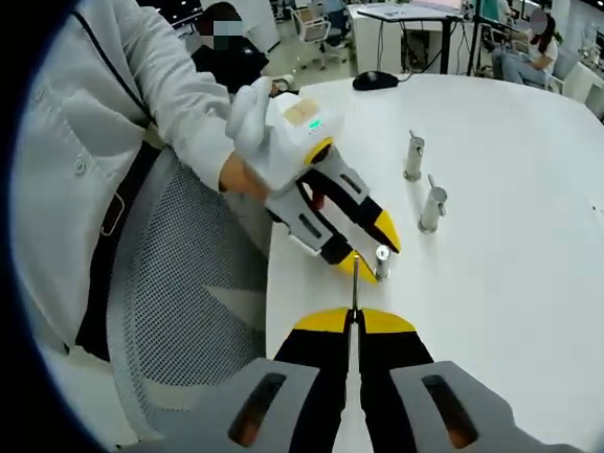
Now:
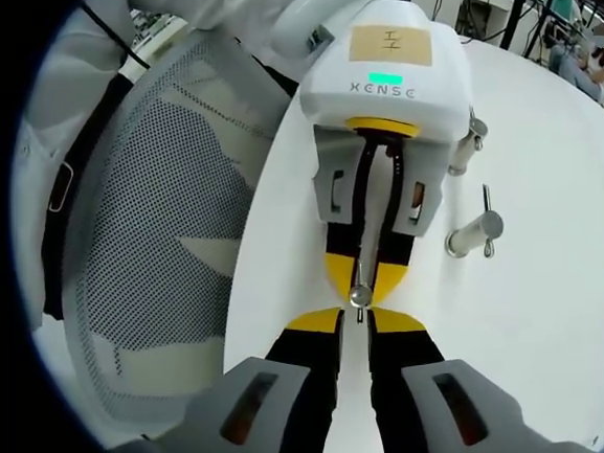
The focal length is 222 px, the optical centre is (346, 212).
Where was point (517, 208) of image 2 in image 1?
[468, 189]
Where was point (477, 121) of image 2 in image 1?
[417, 138]
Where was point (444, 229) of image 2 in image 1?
[414, 218]
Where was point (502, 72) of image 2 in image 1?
[438, 93]
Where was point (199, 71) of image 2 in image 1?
hidden
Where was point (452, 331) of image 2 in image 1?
[446, 285]
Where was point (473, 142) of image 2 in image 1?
[416, 152]
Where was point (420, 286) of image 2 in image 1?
[409, 259]
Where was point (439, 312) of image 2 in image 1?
[430, 274]
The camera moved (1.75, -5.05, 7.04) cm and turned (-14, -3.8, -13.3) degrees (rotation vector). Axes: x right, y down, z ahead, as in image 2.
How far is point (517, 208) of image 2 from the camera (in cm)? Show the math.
In image 1: (468, 189)
Lens distortion: too large to triangulate
Depth by eye ≈ 18.6 cm
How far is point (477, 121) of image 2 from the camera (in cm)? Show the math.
In image 1: (417, 138)
Lens distortion: too large to triangulate
Depth by eye ≈ 15.0 cm
